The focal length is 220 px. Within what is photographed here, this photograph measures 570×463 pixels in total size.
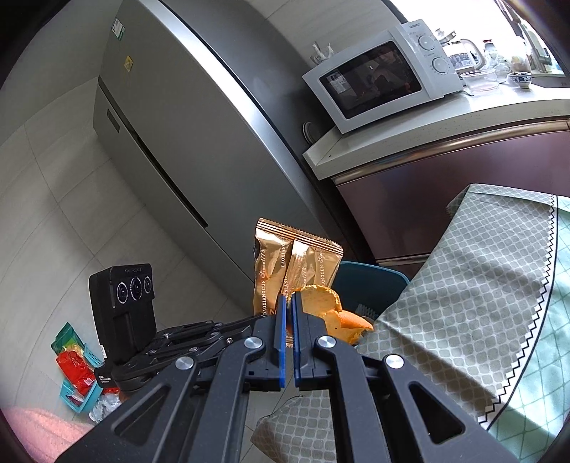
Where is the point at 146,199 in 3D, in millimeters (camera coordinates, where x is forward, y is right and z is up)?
(973, -742, 254)

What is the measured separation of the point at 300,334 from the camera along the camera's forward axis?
0.289 ft

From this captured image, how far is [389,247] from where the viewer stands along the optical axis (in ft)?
2.024

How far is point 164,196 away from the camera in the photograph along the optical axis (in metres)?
0.854

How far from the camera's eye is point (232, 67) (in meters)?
0.426

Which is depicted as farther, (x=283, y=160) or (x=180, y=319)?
(x=180, y=319)

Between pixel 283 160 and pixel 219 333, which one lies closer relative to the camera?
pixel 219 333

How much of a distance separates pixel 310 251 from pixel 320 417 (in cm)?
16.6

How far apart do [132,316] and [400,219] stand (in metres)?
0.601

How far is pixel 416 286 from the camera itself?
21.2cm

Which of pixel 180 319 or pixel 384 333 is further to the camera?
pixel 180 319

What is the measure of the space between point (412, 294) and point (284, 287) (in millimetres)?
141

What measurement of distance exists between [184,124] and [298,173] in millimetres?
366

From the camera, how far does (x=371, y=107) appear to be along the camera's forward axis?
523 mm

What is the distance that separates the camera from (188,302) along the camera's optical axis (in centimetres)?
116.5

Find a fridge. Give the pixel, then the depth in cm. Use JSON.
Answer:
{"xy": [199, 149], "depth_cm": 56.1}

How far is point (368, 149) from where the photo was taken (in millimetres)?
444

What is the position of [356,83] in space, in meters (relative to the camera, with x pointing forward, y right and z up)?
(0.487, 0.207, 0.481)

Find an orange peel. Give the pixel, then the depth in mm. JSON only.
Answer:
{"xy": [331, 314], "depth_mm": 136}
